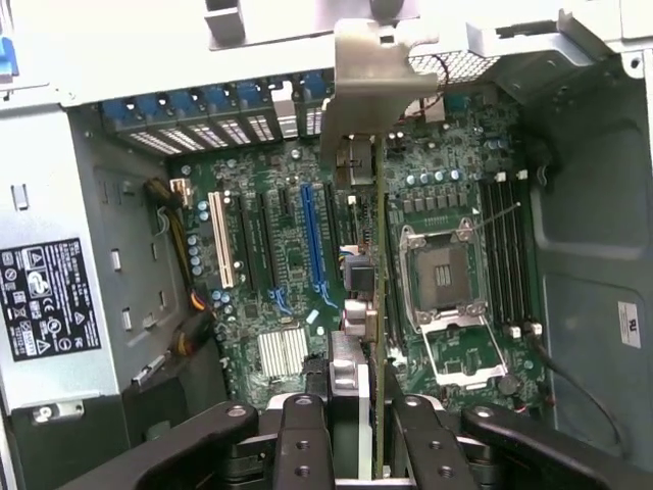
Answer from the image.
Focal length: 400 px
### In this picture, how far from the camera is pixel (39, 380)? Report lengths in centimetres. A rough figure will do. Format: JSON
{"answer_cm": 23}

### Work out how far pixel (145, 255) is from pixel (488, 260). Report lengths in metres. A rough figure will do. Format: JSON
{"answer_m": 0.30}

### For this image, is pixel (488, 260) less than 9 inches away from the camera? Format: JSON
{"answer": false}

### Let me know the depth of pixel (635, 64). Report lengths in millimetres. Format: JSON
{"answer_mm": 226}

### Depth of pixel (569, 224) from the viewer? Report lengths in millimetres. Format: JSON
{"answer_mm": 328}

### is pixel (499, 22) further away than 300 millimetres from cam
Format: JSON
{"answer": false}

